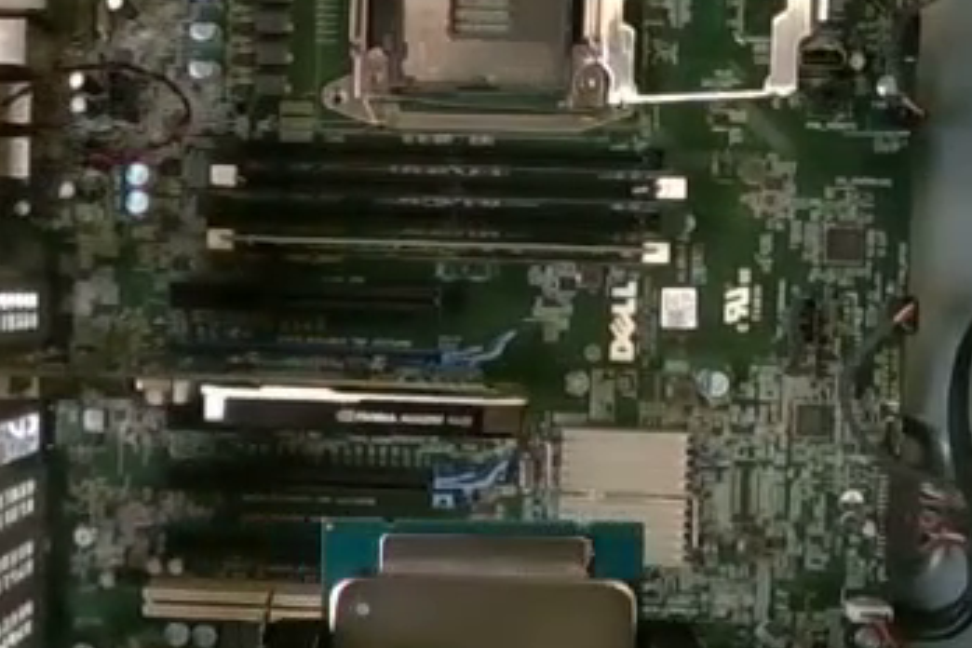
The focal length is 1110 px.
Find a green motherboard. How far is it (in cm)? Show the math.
Pixel: (484, 157)
Edge pixels: (46, 219), (906, 201)
Size in pixels = sqrt((906 - 46)^2 + (219 - 201)^2) = 860 px
Actual size: about 28.8 cm
Distance from the camera = focal length * actual size / size in pixels = 1110 * 28.8 / 860 = 37.2 cm
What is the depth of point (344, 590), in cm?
15.6
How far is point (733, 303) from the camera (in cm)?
36.7
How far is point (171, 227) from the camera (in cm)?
37.3
